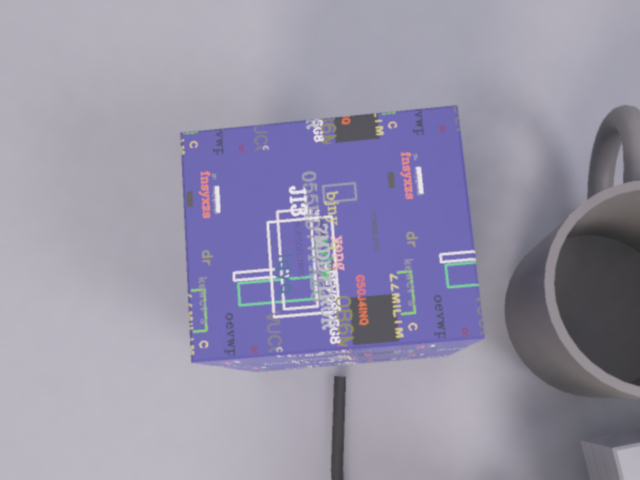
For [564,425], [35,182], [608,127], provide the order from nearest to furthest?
[608,127]
[564,425]
[35,182]

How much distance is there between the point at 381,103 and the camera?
0.352 m

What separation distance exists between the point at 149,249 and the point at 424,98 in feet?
0.451

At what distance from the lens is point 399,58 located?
35.6 centimetres

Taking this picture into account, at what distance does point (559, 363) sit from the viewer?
27.1 cm

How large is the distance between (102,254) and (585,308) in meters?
0.206

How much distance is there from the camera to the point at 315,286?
0.219 meters

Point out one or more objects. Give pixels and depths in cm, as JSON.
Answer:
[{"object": "box", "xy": [329, 242], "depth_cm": 22.1}]

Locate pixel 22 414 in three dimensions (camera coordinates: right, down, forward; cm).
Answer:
(-12.6, 7.4, 33.8)

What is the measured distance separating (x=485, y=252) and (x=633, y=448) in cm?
9.9

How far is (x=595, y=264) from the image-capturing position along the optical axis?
32.9 centimetres

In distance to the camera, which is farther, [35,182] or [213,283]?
[35,182]

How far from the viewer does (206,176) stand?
8.95 inches

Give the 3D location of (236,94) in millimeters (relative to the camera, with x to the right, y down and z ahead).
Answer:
(-37, -65, 358)

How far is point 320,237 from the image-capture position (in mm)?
222

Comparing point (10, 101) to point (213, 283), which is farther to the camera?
point (10, 101)

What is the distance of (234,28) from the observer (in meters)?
0.364

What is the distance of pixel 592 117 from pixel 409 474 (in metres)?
0.170
